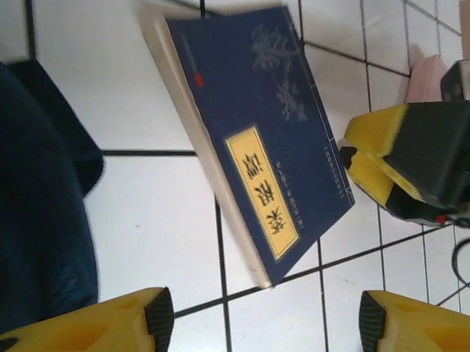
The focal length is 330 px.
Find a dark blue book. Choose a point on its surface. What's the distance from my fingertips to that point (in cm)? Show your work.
Where the fingertips would meet: at (265, 305), depth ≈ 9.4 cm
Dark blue book: at (235, 72), depth ≈ 22.4 cm
Ahead = object depth - fingertip depth = 22.4 - 9.4 = 13.0 cm
Right of the fingertips ≈ -1.9 cm
Down from the fingertips ≈ -11.4 cm
Distance = sqrt(ahead^2 + right^2 + down^2) = sqrt(13.0^2 + (-1.9)^2 + (-11.4)^2) = 17.4 cm
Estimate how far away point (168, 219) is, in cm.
19.9
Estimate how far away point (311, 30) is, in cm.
29.4
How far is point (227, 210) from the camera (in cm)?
22.1
